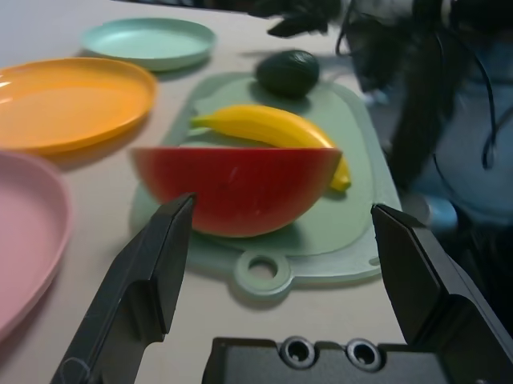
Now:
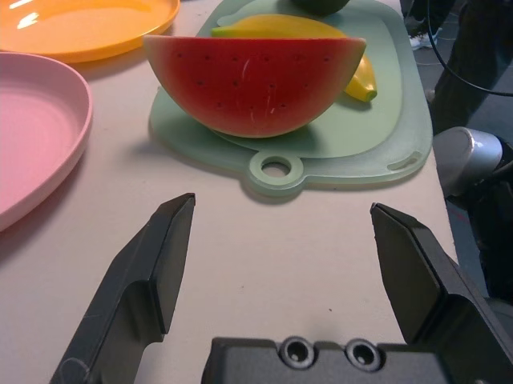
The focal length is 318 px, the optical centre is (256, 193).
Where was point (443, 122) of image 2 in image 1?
[399, 173]
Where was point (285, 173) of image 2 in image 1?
[272, 274]
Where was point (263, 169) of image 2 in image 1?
[250, 270]
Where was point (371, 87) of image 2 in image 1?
[346, 179]
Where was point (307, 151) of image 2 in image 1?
[292, 248]
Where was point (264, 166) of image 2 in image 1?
[251, 266]
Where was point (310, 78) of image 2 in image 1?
[294, 183]
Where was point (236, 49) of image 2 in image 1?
[223, 158]
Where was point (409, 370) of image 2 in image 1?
on the gripper
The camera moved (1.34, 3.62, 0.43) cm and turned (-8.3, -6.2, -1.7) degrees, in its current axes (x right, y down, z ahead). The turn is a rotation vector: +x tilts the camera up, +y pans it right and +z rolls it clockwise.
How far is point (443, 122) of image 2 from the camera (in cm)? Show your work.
Same point in image 1: (399, 173)
Lens distortion: small
Without the rotation = (399, 173) rotated by (8.3, 6.2, 1.7) degrees = (447, 129)
Parallax in y = 129 - 122 = 7 px, too small to triangulate
Depth by eye ≈ 138.5 cm
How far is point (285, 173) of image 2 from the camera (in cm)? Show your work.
Same point in image 1: (272, 274)
Lens distortion: small
Without the rotation = (272, 274) rotated by (8.3, 6.2, 1.7) degrees = (304, 228)
Parallax in y = 228 - 173 = 55 px
Pixels from centre = 228 - 193 = 35 px
Depth = (focal length · move down - pixels from centre · move ahead) / parallax = (318 · 3.62 - 35 · 0.43) / 55 = (1151.16 - 15.05) / 55 = 1136.11 / 55 = 20.7 cm
